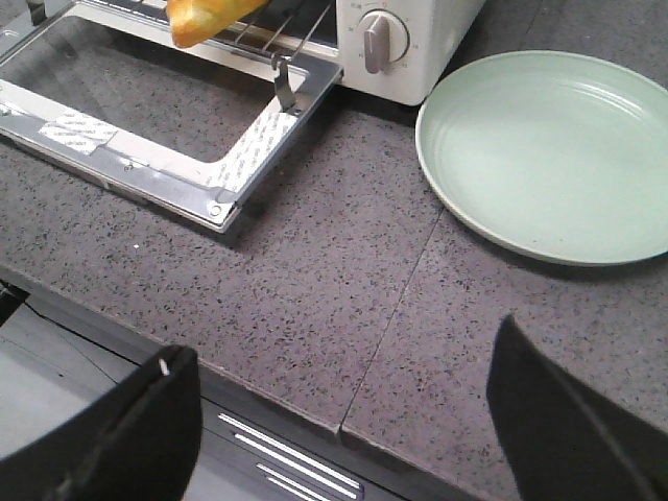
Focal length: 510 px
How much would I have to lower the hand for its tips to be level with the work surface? 6.6 inches
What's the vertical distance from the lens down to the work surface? 11.1 inches
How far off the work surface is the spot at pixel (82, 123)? 1.3 inches
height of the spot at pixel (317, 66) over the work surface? 1.6 inches
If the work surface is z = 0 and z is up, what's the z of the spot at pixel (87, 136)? 1.4 inches
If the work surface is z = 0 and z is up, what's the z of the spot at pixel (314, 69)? 1.6 inches
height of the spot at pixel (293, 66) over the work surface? 1.6 inches
